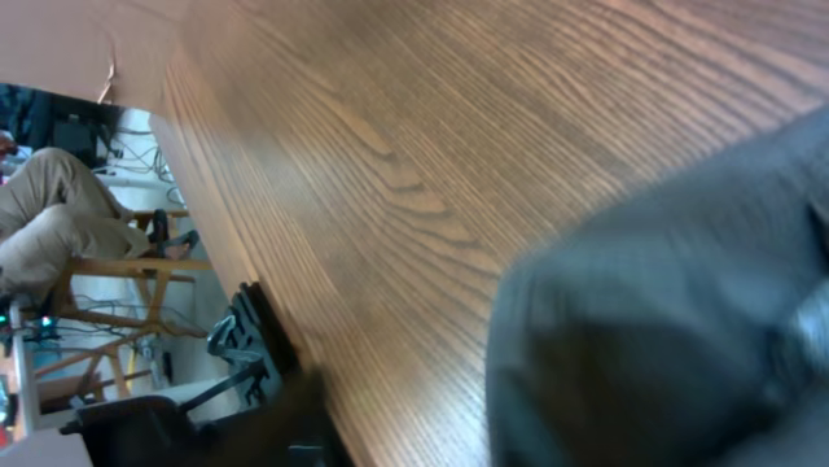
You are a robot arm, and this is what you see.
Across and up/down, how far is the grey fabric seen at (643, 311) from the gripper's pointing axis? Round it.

right: 11 centimeters / down: 4 centimeters

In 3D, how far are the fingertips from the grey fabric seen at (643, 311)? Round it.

14 centimeters

